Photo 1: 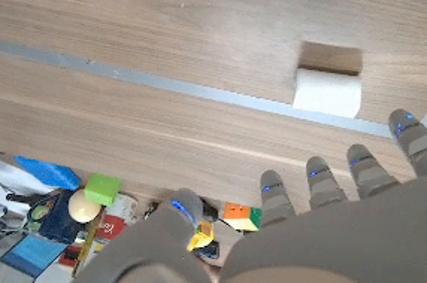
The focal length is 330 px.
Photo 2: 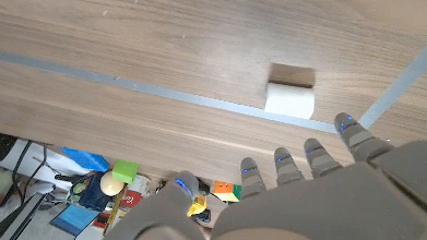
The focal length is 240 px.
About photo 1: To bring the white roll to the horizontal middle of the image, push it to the left.
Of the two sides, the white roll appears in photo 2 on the right.
